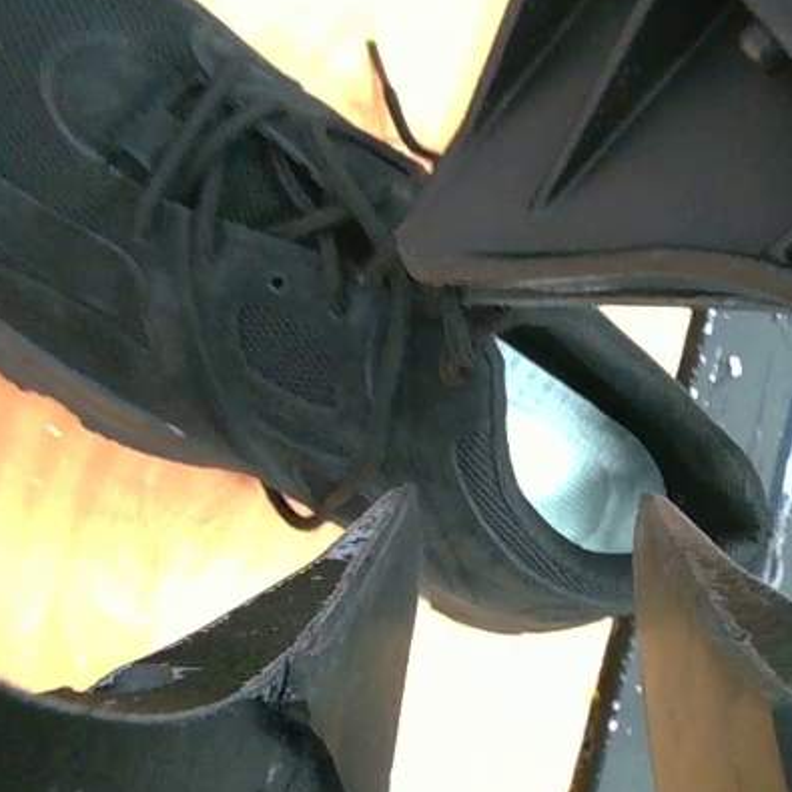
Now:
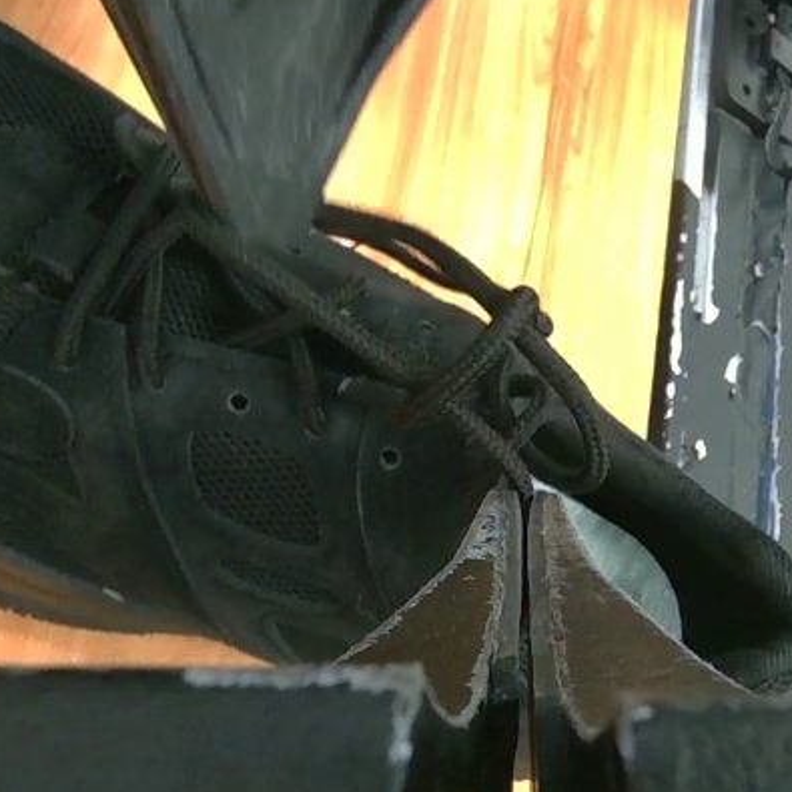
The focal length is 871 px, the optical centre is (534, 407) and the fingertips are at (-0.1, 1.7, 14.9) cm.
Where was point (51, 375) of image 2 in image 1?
[130, 246]
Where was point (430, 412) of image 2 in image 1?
[439, 308]
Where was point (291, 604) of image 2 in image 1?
[312, 454]
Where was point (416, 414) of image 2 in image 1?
[425, 308]
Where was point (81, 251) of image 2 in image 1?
[158, 144]
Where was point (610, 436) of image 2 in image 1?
[611, 345]
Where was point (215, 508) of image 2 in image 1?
[254, 368]
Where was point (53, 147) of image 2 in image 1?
[141, 53]
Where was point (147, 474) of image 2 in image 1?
[201, 334]
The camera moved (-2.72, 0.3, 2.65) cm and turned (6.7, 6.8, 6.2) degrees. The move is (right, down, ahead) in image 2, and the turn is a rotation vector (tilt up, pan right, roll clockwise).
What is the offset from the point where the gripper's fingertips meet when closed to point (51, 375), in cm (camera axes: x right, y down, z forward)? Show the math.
Same point in image 1: (130, 246)
Lens distortion: small
With the camera's turn undone = (130, 246) rotated by (-6.7, -6.8, -6.2) degrees = (-8, 395)
Shift in x = -8 − 51 = -59 px
Pixels from centre = -8 − 534 = -542 px
Depth = (focal length × move right − pixels from centre × move ahead) / shift = (871 × (-2.72) − (-542) × 2.65) / (-59) = (-2369.12 − (-1436.3)) / (-59) = -932.82 / (-59) = 15.8 cm
Right of the camera = (x − centre x) × depth / focal length = (51 − 534) × 15.8 / 871 = -8.8 cm
Down from the camera = (y − centre y) × depth / focal length = (375 − 407) × 15.8 / 871 = -0.6 cm
Offset = (right, down, depth) − fingertips = (-8.8, -0.6, 15.8) − (-0.1, 1.7, 14.9) = (-8.7, -2.3, 0.9) cm
Is that point where the fingertips would close? no
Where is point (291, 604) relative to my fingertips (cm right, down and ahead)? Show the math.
Same point in image 1: (312, 454)
Lens distortion: small
With the camera's turn undone = (312, 454) rotated by (-6.7, -6.8, -6.2) degrees = (206, 592)
Shift in x = 206 − 291 = -85 px
Pixels from centre = 206 − 534 = -328 px
Depth = (focal length × move right − pixels from centre × move ahead) / shift = (871 × (-2.72) − (-328) × 2.65) / (-85) = (-2369.12 − (-869.2)) / (-85) = -1499.92 / (-85) = 17.6 cm
Right of the camera = (x − centre x) × depth / focal length = (291 − 534) × 17.6 / 871 = -4.9 cm
Down from the camera = (y − centre y) × depth / focal length = (604 − 407) × 17.6 / 871 = 4.0 cm
Offset = (right, down, depth) − fingertips = (-4.9, 4.0, 17.6) − (-0.1, 1.7, 14.9) = (-4.8, 2.3, 2.7) cm
Is that point where the fingertips would close? no
